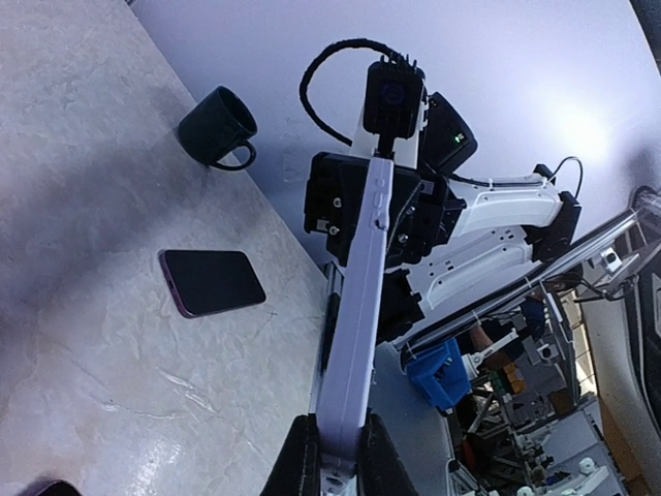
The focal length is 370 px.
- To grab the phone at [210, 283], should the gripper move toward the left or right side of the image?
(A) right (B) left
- B
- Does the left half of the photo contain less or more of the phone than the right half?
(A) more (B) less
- A
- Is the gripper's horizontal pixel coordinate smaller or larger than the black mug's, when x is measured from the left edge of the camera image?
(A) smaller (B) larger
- B
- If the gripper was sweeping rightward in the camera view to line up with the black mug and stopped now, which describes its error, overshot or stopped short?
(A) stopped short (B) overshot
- B
